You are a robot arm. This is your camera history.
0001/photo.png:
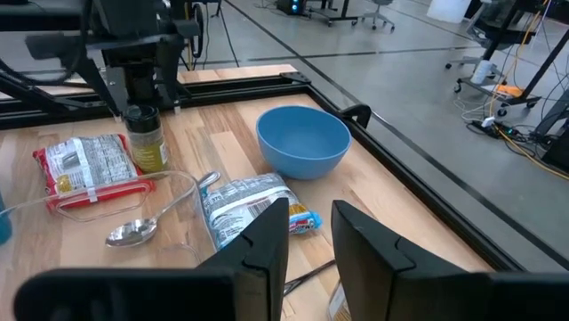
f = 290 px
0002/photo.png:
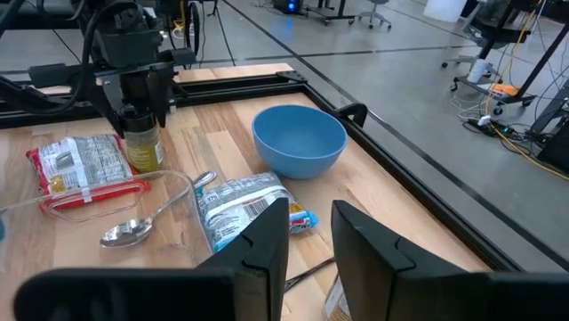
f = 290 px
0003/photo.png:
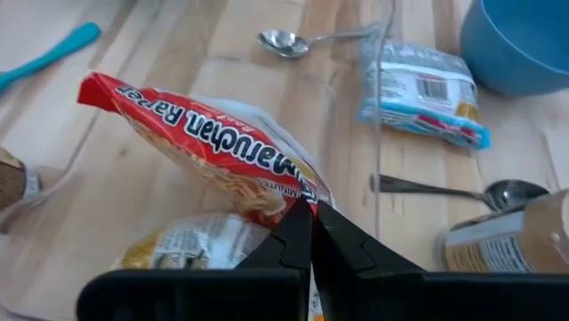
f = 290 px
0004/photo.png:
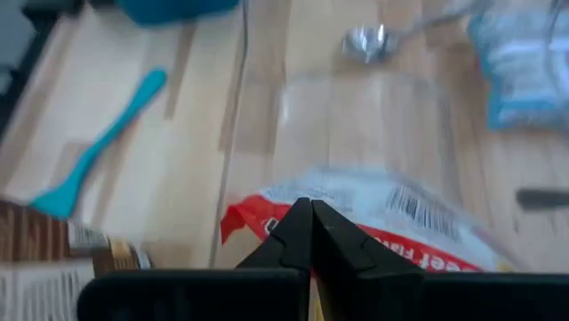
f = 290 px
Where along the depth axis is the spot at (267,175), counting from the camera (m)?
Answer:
0.23
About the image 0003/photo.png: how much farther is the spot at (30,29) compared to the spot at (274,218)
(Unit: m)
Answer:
0.16
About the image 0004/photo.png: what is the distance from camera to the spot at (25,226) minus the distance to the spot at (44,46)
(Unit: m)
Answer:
-0.14
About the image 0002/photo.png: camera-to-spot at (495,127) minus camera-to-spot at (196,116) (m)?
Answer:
2.08
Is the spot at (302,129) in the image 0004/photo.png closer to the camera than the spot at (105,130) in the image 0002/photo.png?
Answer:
yes
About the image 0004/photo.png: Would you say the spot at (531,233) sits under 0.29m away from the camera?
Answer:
yes
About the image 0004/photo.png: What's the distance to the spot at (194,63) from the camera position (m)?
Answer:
0.27
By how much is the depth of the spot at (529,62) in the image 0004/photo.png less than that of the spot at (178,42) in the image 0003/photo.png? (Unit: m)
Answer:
0.09
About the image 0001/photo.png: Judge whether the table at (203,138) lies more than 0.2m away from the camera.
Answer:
yes
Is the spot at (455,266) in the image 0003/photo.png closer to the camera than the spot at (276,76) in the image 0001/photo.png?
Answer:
yes
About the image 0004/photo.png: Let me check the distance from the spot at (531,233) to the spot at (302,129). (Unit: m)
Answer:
0.18
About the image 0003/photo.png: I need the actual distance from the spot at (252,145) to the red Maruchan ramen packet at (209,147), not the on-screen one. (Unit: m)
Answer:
0.02
